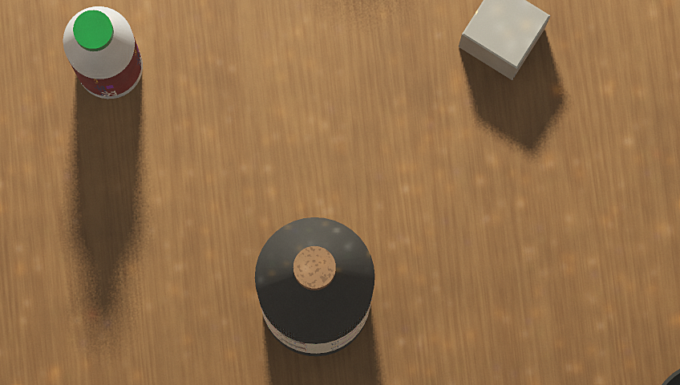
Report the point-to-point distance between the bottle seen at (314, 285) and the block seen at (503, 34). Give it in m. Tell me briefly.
Estimated: 0.37 metres.
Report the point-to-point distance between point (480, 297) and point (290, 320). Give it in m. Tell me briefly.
Estimated: 0.29 metres.
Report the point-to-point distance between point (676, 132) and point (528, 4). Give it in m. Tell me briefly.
Estimated: 0.17 metres.
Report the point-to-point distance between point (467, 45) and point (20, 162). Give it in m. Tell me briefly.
Estimated: 0.38 metres.
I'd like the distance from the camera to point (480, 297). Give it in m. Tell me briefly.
Its depth is about 2.37 metres.
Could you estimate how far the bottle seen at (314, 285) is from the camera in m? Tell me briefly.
2.06 metres or so.
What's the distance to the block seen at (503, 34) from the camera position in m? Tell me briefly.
It's roughly 2.33 metres from the lens.
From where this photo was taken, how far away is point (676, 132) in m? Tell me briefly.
Roughly 2.39 metres from the viewpoint.
